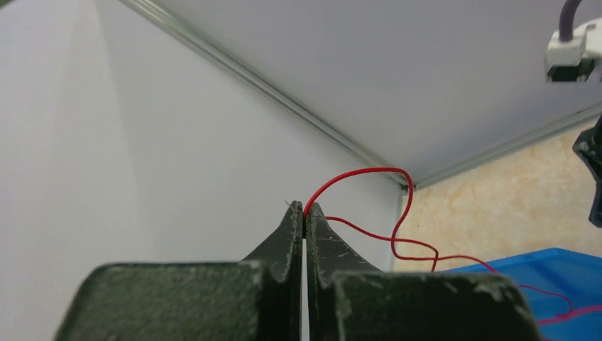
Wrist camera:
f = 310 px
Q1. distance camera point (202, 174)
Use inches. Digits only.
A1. 24.5

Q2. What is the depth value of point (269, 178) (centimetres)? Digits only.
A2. 69.7

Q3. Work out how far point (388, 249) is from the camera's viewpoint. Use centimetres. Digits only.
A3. 79.6

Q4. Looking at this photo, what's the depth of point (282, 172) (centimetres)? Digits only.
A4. 72.2

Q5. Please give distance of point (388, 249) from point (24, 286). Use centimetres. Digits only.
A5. 71.5

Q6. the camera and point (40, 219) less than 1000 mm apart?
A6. yes

